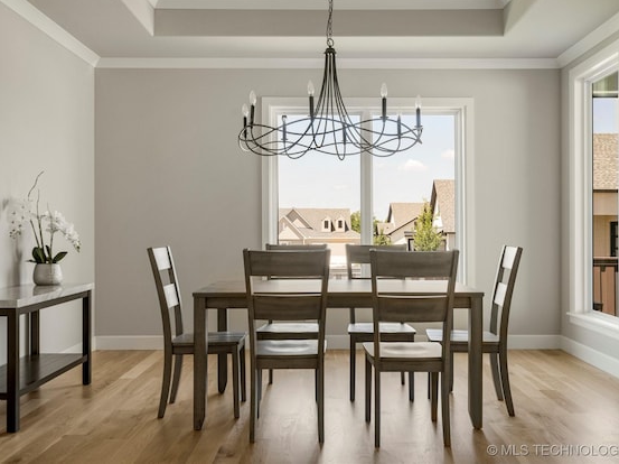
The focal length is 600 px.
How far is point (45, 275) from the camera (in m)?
3.885
